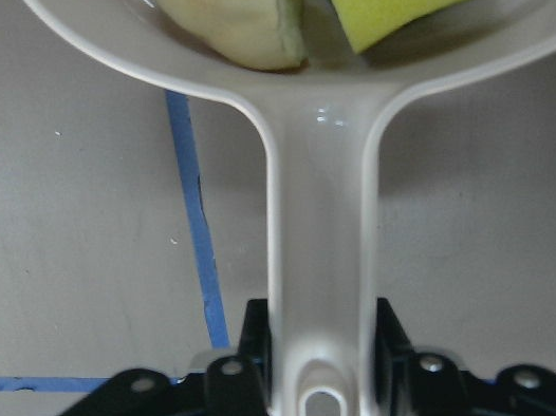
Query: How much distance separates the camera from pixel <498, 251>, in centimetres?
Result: approx. 22.7 centimetres
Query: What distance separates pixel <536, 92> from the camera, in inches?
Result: approx. 8.0 inches
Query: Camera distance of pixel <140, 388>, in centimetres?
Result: approx. 10.2 centimetres
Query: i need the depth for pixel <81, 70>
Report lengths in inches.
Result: approx. 9.0 inches
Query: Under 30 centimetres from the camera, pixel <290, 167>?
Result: yes
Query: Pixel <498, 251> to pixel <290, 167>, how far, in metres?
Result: approx. 0.132 metres
